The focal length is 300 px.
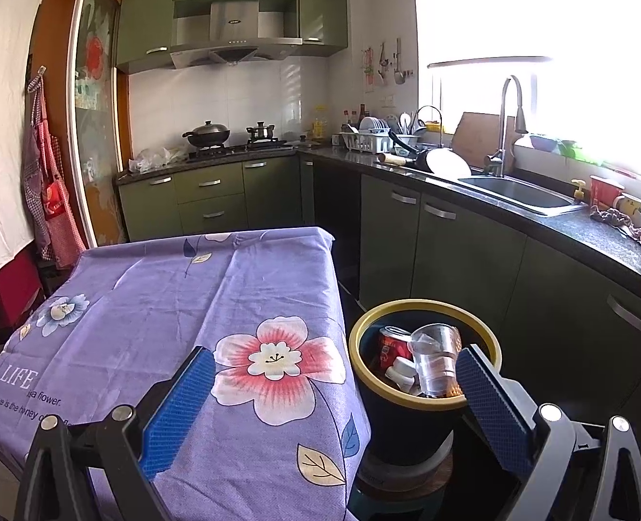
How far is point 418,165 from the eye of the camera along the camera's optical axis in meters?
1.069

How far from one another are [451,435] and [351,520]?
41.9cm

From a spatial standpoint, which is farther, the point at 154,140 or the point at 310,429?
the point at 154,140

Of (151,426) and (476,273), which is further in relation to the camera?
(476,273)

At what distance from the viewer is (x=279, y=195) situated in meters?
2.045

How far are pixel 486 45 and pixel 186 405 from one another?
5.591ft

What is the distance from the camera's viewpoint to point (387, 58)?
1.631m

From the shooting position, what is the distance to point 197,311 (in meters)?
0.416

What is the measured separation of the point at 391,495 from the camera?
1.464ft

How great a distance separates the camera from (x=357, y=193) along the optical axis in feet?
4.233

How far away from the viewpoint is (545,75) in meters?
0.799

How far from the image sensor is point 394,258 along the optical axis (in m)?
1.118

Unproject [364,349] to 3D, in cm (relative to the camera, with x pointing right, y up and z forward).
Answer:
(7.0, -14.1, 45.6)

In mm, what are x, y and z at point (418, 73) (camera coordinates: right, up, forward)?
(566, 1113, 1440)

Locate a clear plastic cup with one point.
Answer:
(436,356)

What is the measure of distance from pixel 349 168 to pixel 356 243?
0.352 m

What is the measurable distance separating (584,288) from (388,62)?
1848 mm

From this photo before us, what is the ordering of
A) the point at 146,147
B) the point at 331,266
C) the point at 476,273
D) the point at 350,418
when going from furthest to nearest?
the point at 146,147 > the point at 476,273 > the point at 331,266 > the point at 350,418

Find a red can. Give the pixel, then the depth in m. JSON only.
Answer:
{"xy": [390, 344], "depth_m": 0.446}
